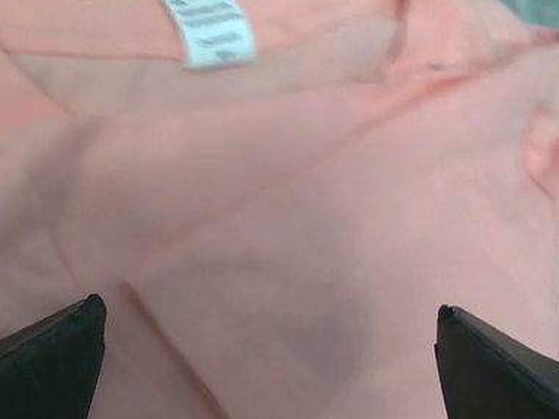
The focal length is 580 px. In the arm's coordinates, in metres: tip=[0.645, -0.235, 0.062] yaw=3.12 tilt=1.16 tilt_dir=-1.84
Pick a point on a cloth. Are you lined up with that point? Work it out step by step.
Cloth: pixel (275, 217)
Going straight down, the gripper lands at: (227, 323)
Offset right in the image ≈ 0.013 m
Offset up in the image ≈ 0.033 m
Image right, in the arm's axes = (cos(yaw), sin(yaw)) = (cos(3.12), sin(3.12)) = (-1.000, 0.022)
Image up, in the arm's axes = (-sin(yaw), cos(yaw)) = (-0.022, -1.000)
Move = offset right · image right + offset up · image up = 0.013 · (-1.000, 0.022) + 0.033 · (-0.022, -1.000) = (-0.014, -0.033) m
New position = tip + move = (0.645, -0.235) + (-0.014, -0.033) = (0.631, -0.268) m
Length of the move = √((-0.014)² + (-0.033)²) = 0.036 m
Lined up (within 0.02 m)? 0.036 ≥ 0.02, so no
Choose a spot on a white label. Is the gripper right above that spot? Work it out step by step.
White label: pixel (210, 18)
Going straight down, the gripper lands at: (227, 323)
Offset right in the image ≈ -0.009 m
Offset up in the image ≈ 0.100 m
Image right, in the arm's axes = (cos(yaw), sin(yaw)) = (cos(3.12), sin(3.12)) = (-1.000, 0.022)
Image up, in the arm's axes = (-sin(yaw), cos(yaw)) = (-0.022, -1.000)
Move = offset right · image right + offset up · image up = -0.009 · (-1.000, 0.022) + 0.100 · (-0.022, -1.000) = (0.007, -0.100) m
New position = tip + move = (0.645, -0.235) + (0.007, -0.100) = (0.652, -0.335) m
Length of the move = √(0.007² + (-0.100)²) = 0.100 m
Lined up (within 0.02 m)? 0.100 ≥ 0.02, so no
